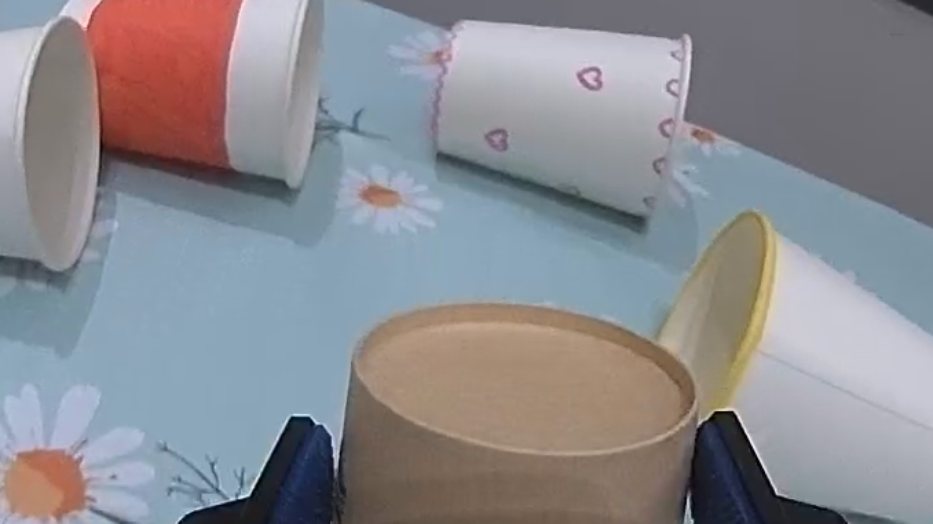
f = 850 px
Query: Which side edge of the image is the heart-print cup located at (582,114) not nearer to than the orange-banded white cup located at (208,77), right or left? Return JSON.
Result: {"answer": "left"}
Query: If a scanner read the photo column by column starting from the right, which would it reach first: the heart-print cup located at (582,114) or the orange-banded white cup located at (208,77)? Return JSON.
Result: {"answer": "the heart-print cup"}
